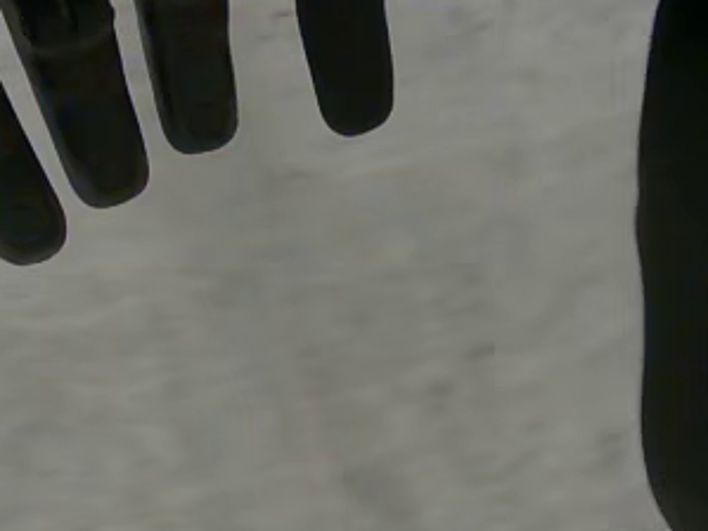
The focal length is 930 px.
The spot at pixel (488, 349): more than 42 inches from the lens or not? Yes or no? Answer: no
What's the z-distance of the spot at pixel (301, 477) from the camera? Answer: around 23.0 inches
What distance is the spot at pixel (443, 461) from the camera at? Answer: around 24.3 inches
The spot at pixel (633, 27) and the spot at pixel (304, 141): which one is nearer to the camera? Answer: the spot at pixel (304, 141)
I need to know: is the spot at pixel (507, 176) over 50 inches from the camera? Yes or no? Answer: no
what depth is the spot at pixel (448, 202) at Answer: around 26.0 inches
